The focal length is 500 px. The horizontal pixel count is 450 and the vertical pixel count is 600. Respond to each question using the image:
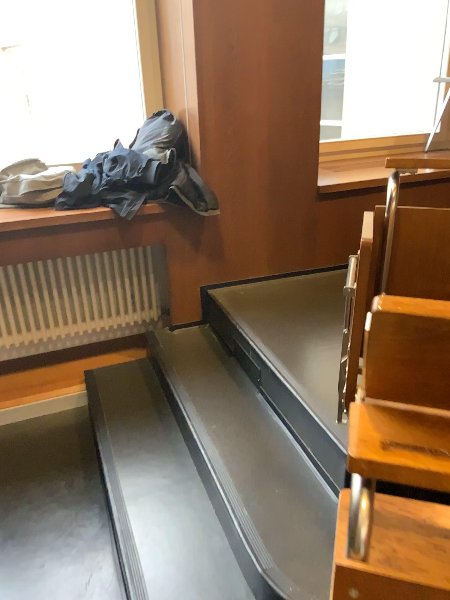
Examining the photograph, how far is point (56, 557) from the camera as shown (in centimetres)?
169

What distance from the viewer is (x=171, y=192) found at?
223cm

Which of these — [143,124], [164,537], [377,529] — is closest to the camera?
[377,529]

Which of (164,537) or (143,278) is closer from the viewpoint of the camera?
(164,537)

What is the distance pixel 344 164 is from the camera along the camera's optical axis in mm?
3090

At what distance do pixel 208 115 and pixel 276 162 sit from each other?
0.39m

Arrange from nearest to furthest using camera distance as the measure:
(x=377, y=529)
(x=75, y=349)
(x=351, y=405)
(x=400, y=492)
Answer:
(x=351, y=405) → (x=377, y=529) → (x=400, y=492) → (x=75, y=349)

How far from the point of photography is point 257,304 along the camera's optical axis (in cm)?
235

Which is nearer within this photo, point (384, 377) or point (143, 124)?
point (384, 377)

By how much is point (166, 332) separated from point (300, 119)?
121 centimetres

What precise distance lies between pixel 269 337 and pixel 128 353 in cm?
100

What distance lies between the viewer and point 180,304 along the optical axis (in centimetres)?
250

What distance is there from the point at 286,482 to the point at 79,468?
3.13 ft

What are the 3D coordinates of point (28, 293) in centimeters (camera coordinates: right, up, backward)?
(-100, 0, -254)

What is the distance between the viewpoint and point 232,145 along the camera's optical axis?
7.45 feet

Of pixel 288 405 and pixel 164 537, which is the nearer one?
pixel 164 537

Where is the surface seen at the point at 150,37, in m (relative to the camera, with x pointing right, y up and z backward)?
(-0.38, 1.32, -2.58)

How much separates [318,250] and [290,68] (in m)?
0.91

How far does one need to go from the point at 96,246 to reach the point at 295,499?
4.41ft

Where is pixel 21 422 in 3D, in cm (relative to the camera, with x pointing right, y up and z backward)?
(-96, -61, -235)

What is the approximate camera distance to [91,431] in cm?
225

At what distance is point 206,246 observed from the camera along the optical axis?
2408 millimetres

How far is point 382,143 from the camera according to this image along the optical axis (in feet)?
11.1
